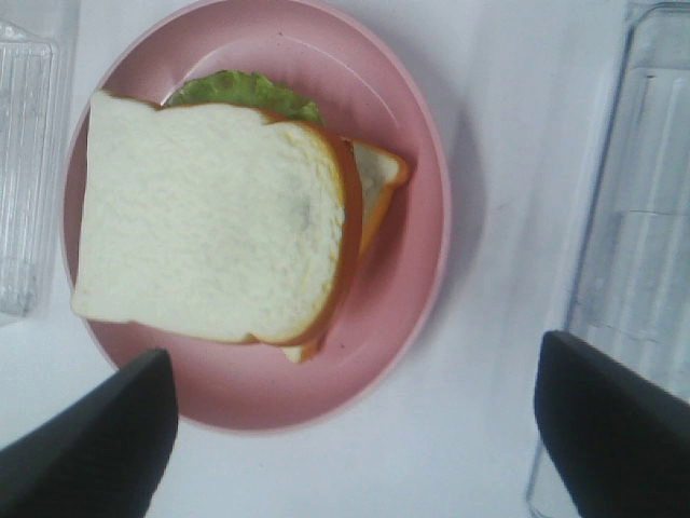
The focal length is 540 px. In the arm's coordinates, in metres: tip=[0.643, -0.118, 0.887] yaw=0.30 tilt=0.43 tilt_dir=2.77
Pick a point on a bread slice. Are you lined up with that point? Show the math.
Bread slice: at (221, 220)
Where the gripper would land: (427, 290)
Offset right in the image: about -0.086 m
Offset up in the image: about 0.028 m
Image right, in the arm's axes = (cos(yaw), sin(yaw)) = (cos(0.30), sin(0.30)) = (0.955, 0.296)
Image up, in the arm's axes = (-sin(yaw), cos(yaw)) = (-0.296, 0.955)
Move = offset right * image right + offset up * image up = -0.086 * (0.955, 0.296) + 0.028 * (-0.296, 0.955) = (-0.090, 0.001) m
Goal = tip + move = (0.643, -0.118) + (-0.090, 0.001) = (0.553, -0.117) m
Length of the move = sqrt((-0.090)^2 + 0.001^2) = 0.090 m
Lined up (within 0.02 m)? 0.090 >= 0.02, so no
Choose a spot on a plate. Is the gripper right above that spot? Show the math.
Plate: at (307, 45)
Where the gripper would land: (427, 290)
Offset right in the image: about -0.066 m
Offset up in the image: about 0.109 m
Image right, in the arm's axes = (cos(yaw), sin(yaw)) = (cos(0.30), sin(0.30)) = (0.955, 0.296)
Image up, in the arm's axes = (-sin(yaw), cos(yaw)) = (-0.296, 0.955)
Move = offset right * image right + offset up * image up = -0.066 * (0.955, 0.296) + 0.109 * (-0.296, 0.955) = (-0.095, 0.085) m
Goal = tip + move = (0.643, -0.118) + (-0.095, 0.085) = (0.548, -0.033) m
Length of the move = sqrt((-0.095)^2 + 0.085^2) = 0.127 m
Lined up (within 0.02 m)? 0.127 >= 0.02, so no
